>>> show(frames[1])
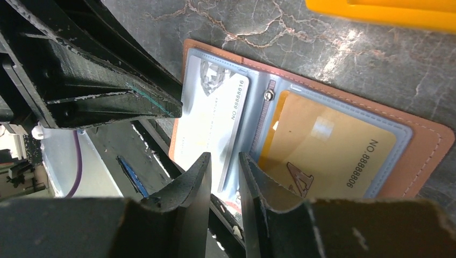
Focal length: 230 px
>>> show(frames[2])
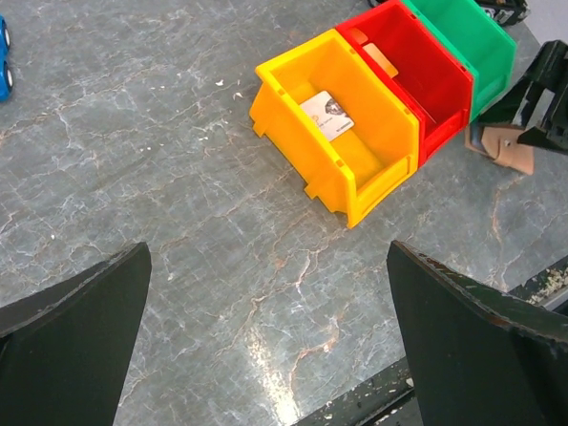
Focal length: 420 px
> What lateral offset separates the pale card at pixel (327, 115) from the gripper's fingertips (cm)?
6.6 cm to the right
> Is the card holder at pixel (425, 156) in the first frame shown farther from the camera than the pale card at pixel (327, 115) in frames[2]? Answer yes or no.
no
